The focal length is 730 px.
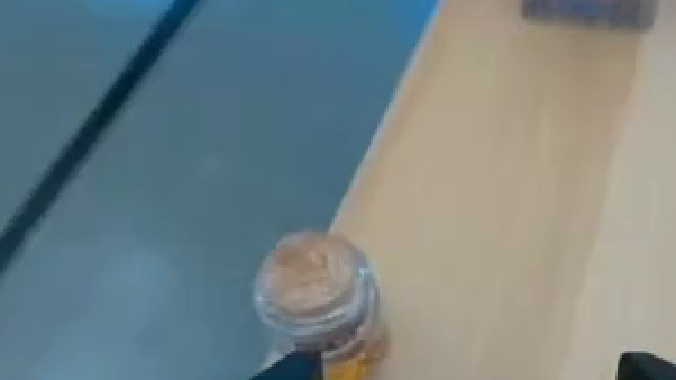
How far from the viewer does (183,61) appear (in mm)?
1885

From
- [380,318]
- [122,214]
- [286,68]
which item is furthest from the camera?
[286,68]

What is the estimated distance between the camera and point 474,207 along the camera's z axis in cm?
29.5

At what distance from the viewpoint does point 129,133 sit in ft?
5.76

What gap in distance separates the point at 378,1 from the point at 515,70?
162.5 centimetres

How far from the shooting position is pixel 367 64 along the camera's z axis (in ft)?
5.78

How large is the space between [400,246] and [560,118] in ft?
0.31

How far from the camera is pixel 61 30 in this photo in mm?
2066

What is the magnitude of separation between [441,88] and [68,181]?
150.6 cm

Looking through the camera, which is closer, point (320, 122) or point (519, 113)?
point (519, 113)

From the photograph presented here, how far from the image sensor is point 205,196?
158.8cm

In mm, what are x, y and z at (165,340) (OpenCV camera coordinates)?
(-324, 285, 1375)

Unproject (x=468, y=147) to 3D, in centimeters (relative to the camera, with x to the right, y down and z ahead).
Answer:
(5.7, -1.8, 31.5)

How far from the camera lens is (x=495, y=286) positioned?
0.27 metres

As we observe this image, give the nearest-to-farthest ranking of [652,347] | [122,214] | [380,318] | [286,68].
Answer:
[652,347] → [380,318] → [122,214] → [286,68]

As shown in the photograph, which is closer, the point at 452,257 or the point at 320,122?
the point at 452,257

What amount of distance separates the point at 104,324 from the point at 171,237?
22.4 cm

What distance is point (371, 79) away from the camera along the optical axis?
5.657 ft

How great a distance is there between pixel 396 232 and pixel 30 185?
158.9 cm

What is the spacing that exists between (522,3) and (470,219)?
5.21 inches

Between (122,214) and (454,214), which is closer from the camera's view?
(454,214)

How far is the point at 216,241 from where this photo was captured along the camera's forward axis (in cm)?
150.2

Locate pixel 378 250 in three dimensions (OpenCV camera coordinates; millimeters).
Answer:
(17, 25, 291)
